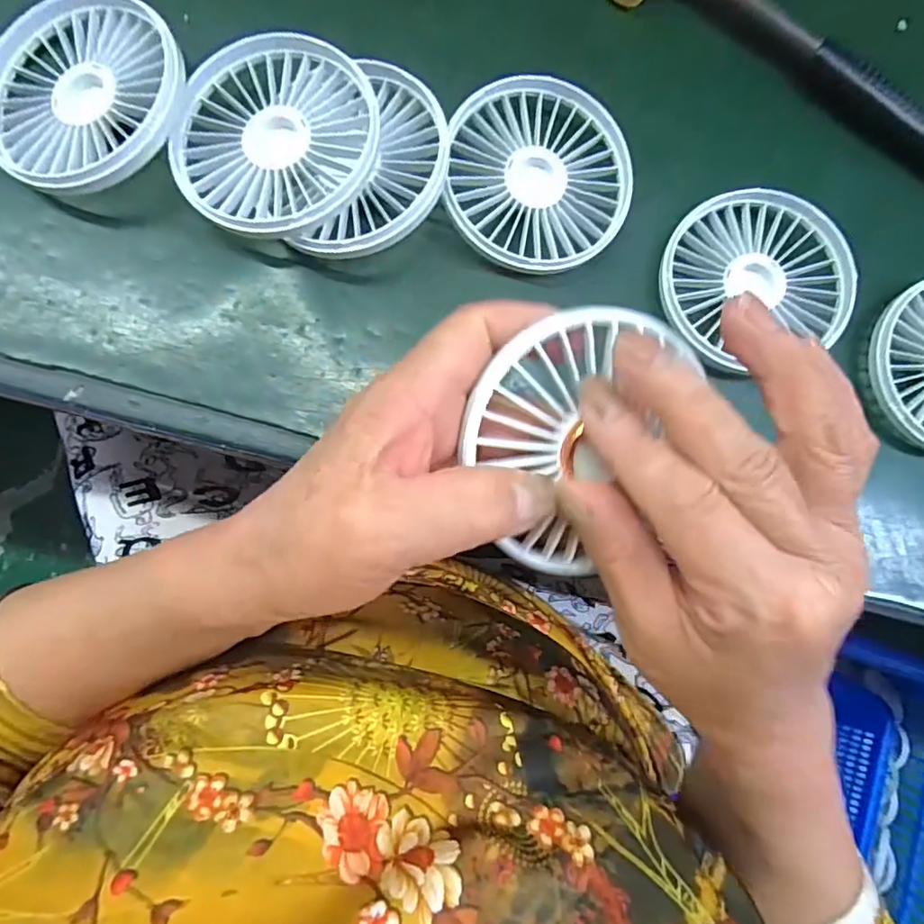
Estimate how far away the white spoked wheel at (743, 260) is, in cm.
27.0
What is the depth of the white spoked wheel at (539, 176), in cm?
26.8
